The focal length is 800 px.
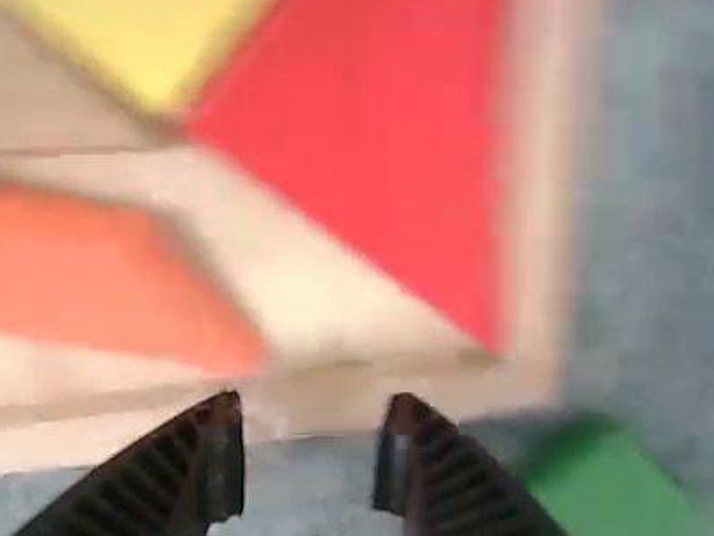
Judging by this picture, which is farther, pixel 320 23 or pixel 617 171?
pixel 617 171

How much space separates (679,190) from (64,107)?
104 millimetres

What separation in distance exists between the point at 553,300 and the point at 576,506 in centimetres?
4.6

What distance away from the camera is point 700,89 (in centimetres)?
13.7

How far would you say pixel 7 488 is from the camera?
6.20 inches

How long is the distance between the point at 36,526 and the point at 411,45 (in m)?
0.083

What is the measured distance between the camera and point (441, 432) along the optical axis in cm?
11.5

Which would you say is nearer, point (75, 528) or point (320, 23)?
point (75, 528)

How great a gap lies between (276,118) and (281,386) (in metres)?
0.051

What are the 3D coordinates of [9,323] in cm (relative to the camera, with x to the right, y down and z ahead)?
(-5.9, 1.0, 13.4)

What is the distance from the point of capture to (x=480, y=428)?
16.2 centimetres

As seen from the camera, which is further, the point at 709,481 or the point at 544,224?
the point at 709,481

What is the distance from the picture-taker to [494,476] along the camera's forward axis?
105mm

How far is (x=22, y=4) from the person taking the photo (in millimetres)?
112

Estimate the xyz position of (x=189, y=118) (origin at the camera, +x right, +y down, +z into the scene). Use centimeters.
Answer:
(-2.5, -2.3, 12.1)

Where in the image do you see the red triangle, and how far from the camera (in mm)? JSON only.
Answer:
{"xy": [395, 116], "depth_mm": 125}

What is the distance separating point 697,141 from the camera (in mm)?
141

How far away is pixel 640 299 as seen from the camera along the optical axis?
0.153 m
